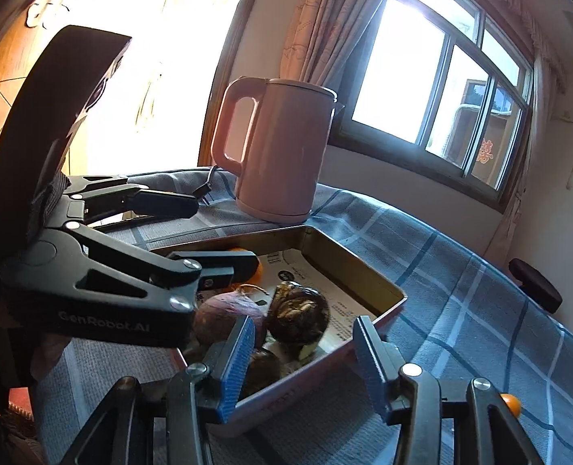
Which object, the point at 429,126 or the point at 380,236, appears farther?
the point at 429,126

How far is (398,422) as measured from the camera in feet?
0.179

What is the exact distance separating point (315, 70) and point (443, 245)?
0.849 meters

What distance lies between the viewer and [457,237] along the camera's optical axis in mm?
1615

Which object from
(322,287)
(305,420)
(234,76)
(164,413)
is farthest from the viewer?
(234,76)

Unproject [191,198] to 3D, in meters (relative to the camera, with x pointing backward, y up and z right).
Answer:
(-0.183, 0.028, -0.075)

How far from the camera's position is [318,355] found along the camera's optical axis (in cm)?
18.3

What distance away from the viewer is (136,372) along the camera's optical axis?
0.130 m

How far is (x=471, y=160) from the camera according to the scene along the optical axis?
1.366 metres

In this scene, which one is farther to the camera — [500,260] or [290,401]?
[500,260]

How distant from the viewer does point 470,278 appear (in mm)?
302

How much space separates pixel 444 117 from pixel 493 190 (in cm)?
88.2

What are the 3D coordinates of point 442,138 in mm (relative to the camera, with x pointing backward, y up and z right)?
(-1313, 648, 998)

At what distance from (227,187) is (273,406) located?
16.28 inches

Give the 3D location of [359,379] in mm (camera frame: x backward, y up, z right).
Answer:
(-168, -118, 58)

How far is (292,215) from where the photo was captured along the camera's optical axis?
409 millimetres

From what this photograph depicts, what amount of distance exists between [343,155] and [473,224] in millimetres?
1335

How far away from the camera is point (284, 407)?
135mm

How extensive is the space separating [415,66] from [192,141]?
4.184 feet

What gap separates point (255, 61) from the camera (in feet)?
2.862

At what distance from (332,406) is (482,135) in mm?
1959

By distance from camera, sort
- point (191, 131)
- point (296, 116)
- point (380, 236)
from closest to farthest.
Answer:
point (296, 116)
point (380, 236)
point (191, 131)

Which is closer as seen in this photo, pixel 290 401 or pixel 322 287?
pixel 290 401
